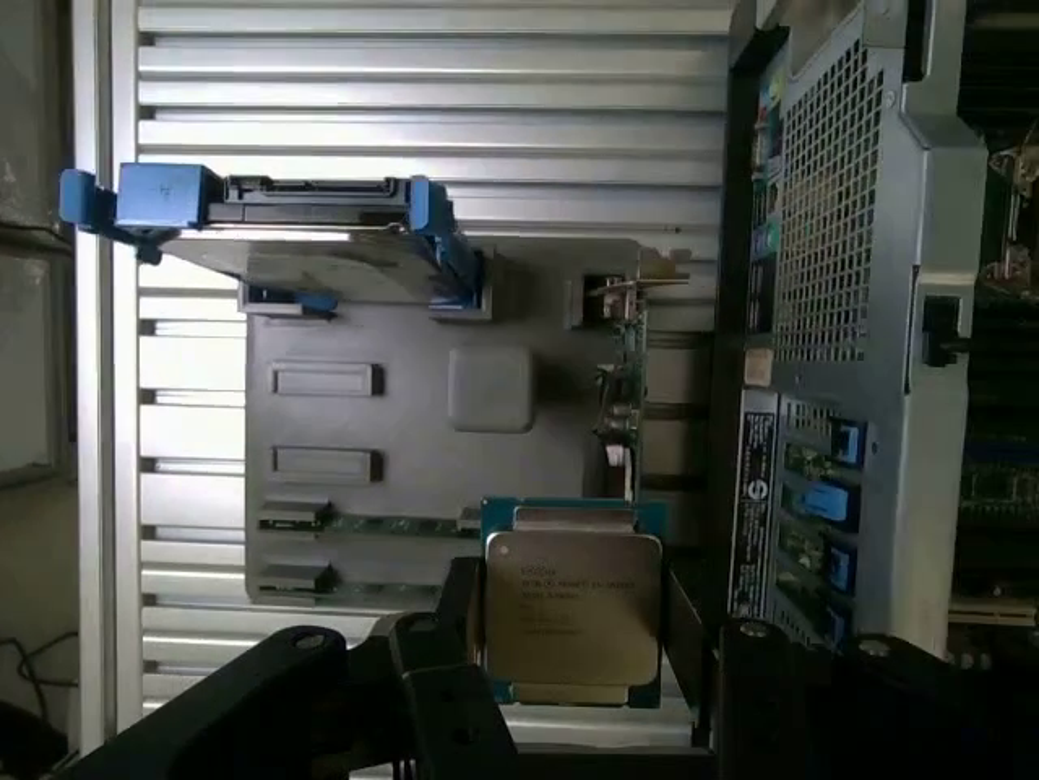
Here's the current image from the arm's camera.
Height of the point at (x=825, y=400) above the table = 10.3 cm.
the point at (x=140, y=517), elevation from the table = 0.0 cm.
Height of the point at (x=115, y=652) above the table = 0.0 cm.
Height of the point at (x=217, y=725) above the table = 27.1 cm.
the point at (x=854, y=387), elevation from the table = 12.4 cm.
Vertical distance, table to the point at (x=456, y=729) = 27.1 cm.
